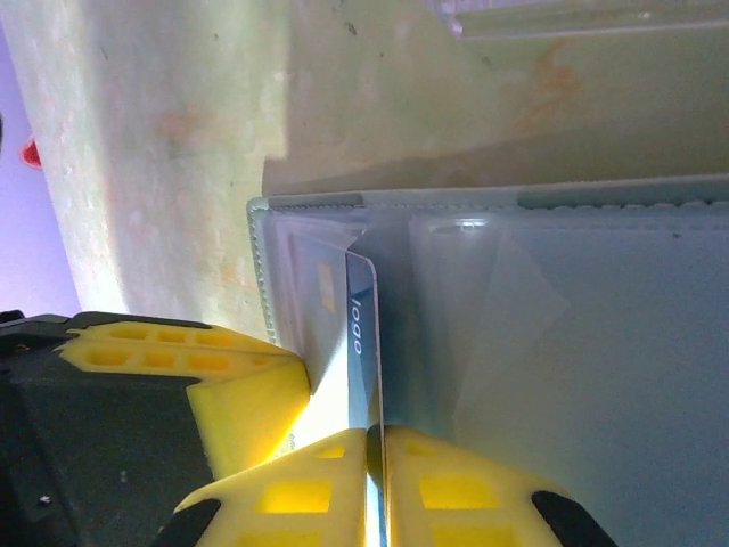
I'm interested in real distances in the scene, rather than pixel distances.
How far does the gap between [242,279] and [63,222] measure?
0.38 metres

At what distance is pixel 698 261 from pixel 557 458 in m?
0.05

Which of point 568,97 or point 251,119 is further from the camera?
point 251,119

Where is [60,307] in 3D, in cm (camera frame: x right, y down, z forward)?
(-39.3, 4.2, 56.2)

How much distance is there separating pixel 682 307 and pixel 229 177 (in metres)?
0.14

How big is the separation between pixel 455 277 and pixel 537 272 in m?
0.02

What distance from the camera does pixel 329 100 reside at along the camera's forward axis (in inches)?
4.35

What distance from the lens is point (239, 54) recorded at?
5.31 inches

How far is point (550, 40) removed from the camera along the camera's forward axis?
6.9 centimetres

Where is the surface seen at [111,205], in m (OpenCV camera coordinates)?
(-0.171, -0.046, 0.294)

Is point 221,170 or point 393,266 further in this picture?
point 221,170

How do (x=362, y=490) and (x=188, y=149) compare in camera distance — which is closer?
(x=362, y=490)

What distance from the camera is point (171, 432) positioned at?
0.335ft

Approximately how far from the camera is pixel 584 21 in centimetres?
6.5

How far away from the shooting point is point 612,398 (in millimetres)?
74

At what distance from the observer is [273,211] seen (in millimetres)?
141

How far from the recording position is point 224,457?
108 mm

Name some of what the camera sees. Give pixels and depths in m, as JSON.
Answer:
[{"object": "blue credit card", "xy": [362, 342], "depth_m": 0.102}]
